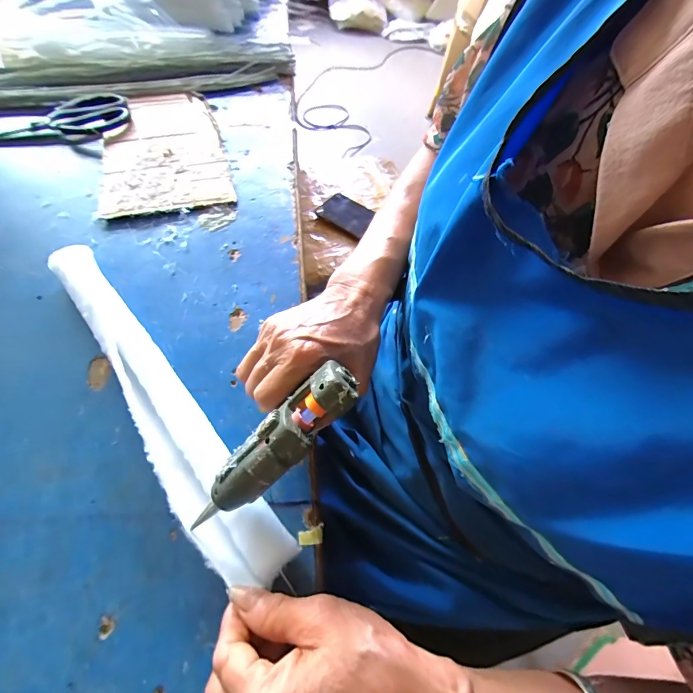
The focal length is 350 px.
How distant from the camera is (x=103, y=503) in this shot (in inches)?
9.83

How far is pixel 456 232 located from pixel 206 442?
0.726ft

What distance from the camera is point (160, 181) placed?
0.421 meters

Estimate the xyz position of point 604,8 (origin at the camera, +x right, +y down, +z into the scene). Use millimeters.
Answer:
(110, -144, 150)

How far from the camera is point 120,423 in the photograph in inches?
10.99

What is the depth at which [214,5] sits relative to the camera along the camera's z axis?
2.027ft

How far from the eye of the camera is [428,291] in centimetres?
19.5

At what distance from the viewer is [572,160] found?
153mm

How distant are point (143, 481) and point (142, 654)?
101 mm

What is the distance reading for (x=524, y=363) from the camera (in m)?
0.162

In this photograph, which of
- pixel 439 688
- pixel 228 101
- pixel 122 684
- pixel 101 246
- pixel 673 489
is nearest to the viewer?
pixel 673 489

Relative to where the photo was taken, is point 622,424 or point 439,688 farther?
point 439,688

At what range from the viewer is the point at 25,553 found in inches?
9.14

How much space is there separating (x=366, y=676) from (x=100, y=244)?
0.426 meters

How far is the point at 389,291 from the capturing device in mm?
272

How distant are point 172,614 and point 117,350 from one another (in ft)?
0.635

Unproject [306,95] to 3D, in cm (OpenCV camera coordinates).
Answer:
(-19.6, -123.0, 173.2)

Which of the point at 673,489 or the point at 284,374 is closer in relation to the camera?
the point at 673,489

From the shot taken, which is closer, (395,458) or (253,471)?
(253,471)

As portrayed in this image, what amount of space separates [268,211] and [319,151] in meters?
1.337

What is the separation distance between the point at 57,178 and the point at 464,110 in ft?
1.554

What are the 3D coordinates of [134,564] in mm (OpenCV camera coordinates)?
(-140, 144, 233)

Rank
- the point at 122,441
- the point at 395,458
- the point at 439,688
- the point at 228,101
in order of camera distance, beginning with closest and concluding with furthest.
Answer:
the point at 439,688
the point at 122,441
the point at 395,458
the point at 228,101
